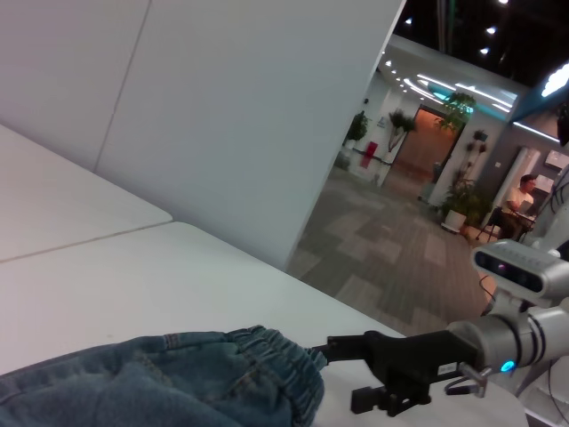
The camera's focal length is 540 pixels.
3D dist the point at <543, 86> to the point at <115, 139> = 5.36 m
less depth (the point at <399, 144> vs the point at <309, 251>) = The point at <309, 251>
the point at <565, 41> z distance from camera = 5.11 m
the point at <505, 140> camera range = 5.58 m
